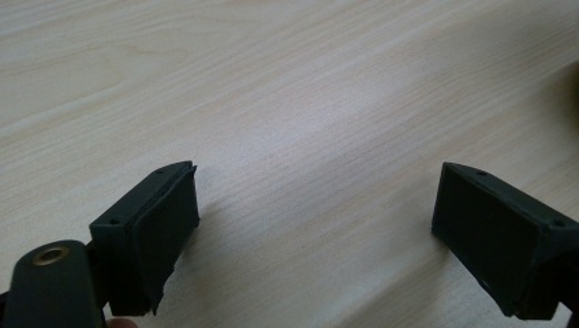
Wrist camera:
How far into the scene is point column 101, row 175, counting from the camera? 112 millimetres.
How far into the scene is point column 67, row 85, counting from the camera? 133 millimetres.
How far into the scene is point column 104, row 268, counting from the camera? 62 millimetres.
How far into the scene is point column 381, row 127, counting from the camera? 121 millimetres.
